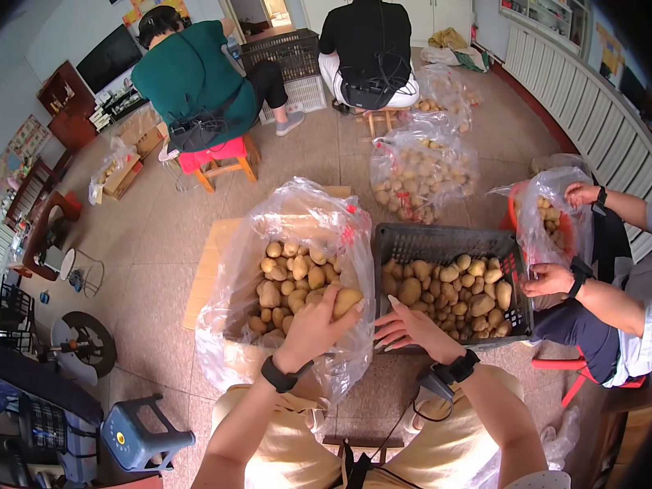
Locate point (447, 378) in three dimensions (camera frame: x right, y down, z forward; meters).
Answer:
(0.187, 0.196, 0.306)

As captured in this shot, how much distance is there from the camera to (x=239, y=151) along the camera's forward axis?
1022 mm

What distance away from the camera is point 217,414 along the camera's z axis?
32.9cm

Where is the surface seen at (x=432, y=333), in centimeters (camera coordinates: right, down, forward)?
(16.1, 13.0, 33.4)

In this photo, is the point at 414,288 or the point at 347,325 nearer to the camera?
the point at 347,325

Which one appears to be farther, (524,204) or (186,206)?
(186,206)

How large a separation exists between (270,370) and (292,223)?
1.680 feet

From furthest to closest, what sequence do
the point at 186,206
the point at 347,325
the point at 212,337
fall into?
the point at 186,206
the point at 212,337
the point at 347,325

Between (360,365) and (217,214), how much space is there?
1003 mm

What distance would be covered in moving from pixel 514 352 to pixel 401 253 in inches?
24.70

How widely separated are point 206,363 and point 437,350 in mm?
545

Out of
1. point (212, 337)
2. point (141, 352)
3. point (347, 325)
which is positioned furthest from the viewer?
point (141, 352)

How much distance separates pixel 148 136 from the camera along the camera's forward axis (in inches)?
60.26

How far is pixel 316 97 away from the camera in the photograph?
4.689ft

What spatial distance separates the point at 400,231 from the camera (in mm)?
713

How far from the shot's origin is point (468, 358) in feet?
0.937

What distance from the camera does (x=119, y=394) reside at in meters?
0.719

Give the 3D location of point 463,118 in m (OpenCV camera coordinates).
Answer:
(0.851, -0.777, 1.229)

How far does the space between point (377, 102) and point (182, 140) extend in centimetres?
83.7

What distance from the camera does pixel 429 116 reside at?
1195mm

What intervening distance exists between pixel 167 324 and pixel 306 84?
1536 millimetres

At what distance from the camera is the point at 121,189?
139.7 centimetres

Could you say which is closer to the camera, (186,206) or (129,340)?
(129,340)
